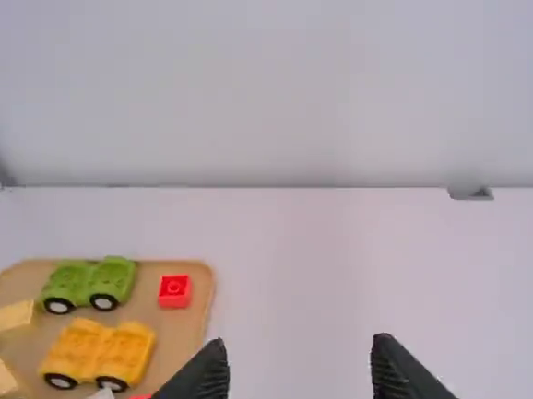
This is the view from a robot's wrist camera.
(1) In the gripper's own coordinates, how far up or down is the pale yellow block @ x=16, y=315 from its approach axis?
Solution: Down by 17.9 centimetres
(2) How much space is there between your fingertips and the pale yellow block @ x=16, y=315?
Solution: Around 41.4 centimetres
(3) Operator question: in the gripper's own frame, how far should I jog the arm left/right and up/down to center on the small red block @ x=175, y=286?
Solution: Left by 13.9 centimetres, down by 16.7 centimetres
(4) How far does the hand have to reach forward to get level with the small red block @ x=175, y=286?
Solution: Around 26.1 centimetres
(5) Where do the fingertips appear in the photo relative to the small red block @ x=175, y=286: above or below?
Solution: Below
